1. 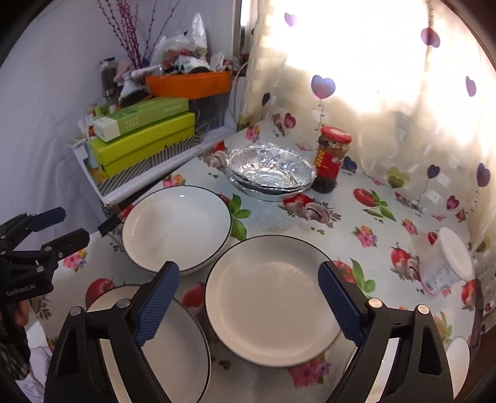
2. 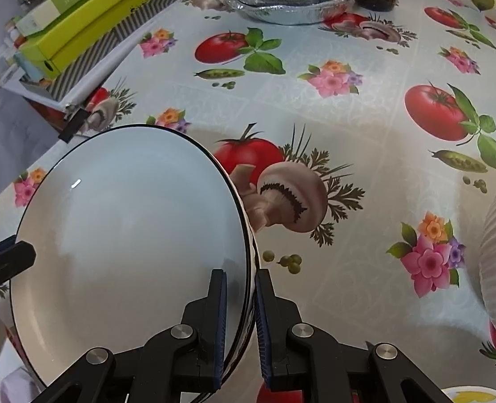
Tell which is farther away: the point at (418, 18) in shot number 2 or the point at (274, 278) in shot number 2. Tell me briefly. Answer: The farther one is the point at (418, 18) in shot number 2.
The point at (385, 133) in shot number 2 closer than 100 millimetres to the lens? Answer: no
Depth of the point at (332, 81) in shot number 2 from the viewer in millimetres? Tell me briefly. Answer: Its depth is about 230 millimetres.
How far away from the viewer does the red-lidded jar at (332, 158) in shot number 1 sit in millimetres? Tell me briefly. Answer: Around 335 millimetres.
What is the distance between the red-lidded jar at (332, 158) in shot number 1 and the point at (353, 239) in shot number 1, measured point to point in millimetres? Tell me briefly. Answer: roughly 160 millimetres
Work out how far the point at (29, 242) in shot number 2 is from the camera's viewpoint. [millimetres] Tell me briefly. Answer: It's roughly 147 millimetres from the lens.
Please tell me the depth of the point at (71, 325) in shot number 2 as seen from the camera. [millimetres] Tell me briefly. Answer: Close to 140 millimetres.
